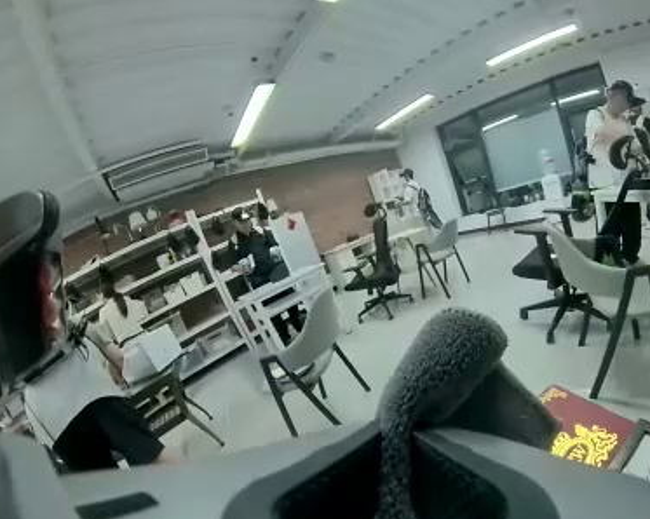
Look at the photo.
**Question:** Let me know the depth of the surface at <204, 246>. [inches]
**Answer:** 141.6 inches.

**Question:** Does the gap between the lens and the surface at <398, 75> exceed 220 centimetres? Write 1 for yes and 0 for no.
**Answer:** 1

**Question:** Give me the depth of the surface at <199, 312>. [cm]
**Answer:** 374.6 centimetres.

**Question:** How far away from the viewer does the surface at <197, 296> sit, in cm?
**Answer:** 377.6 centimetres.

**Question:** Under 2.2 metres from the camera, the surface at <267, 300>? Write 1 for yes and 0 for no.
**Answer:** 0

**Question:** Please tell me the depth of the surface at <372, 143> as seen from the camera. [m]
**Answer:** 5.373 metres.

